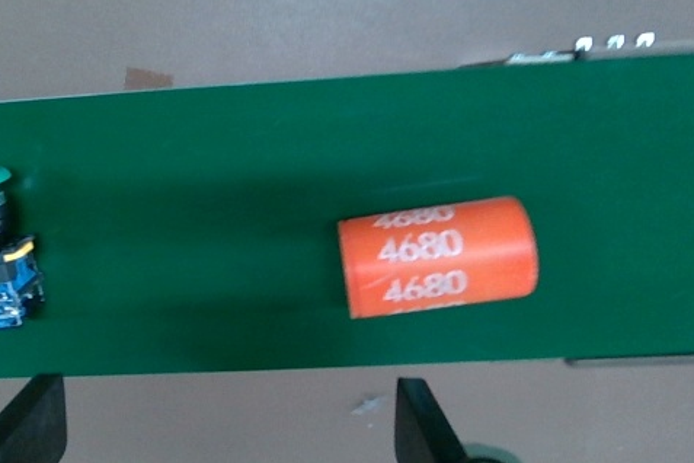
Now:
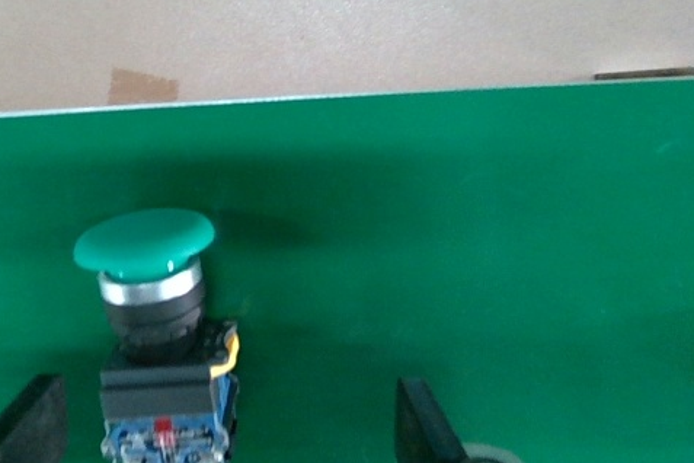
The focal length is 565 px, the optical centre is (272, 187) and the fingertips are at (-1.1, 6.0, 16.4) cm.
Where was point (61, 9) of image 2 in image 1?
[90, 27]
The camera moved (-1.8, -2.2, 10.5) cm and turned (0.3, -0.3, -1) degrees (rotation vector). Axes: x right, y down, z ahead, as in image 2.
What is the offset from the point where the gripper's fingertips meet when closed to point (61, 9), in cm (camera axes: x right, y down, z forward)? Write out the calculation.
Match in image 1: (90, 27)
Lens distortion: small
Without the rotation = (90, 27) rotated by (-0.3, 0.3, 1) degrees = (96, 27)
Disparity in x = 96 − 61 = 35 px
Pixels from centre = 96 − 272 = -176 px
Depth = (focal length × move right − pixels from centre × move ahead) ÷ disparity = (565 × (-1.8) − (-176) × 10.5) ÷ 35 = (-1017 − (-1848)) ÷ 35 = 831 ÷ 35 = 23.7 cm
Right of the camera = (x − centre x) × depth ÷ focal length = (61 − 272) × 23.7 ÷ 565 = -8.9 cm
Down from the camera = (y − centre y) × depth ÷ focal length = (9 − 187) × 23.7 ÷ 565 = -7.5 cm
From the fingertips = (right, down, depth) − fingertips = (-8.9, -7.5, 23.7) − (-1.1, 6.0, 16.4) = (-7.8, -13.5, 7.3) cm
Would closing now pinch that exact spot? no
